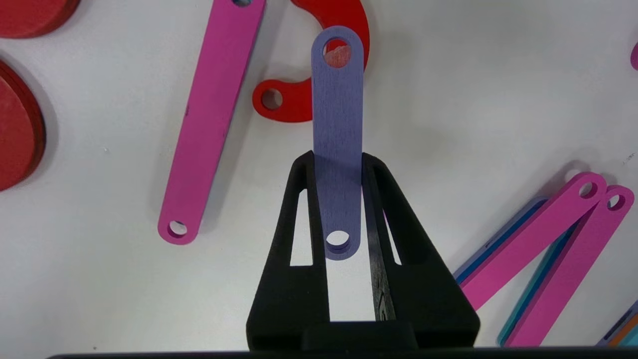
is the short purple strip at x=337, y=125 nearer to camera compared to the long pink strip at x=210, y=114 Yes
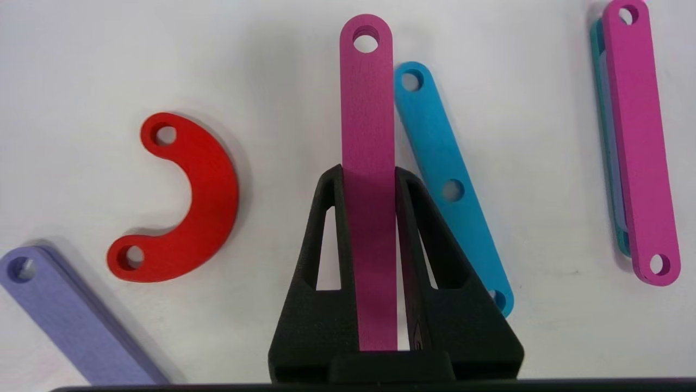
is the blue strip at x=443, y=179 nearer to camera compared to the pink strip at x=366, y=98 No
